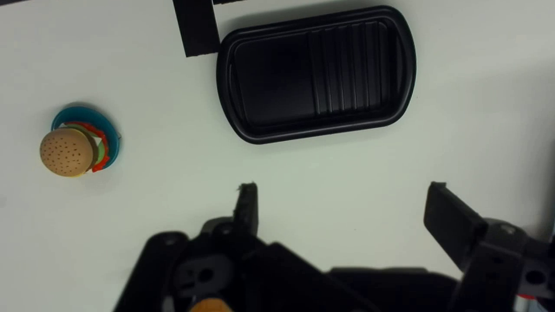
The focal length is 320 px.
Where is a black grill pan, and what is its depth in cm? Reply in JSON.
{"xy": [317, 78], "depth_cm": 44.0}
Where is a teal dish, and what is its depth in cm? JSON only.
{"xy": [79, 113], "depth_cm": 45.2}
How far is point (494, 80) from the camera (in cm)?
43.8
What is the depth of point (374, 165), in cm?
48.2
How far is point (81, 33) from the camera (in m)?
0.426
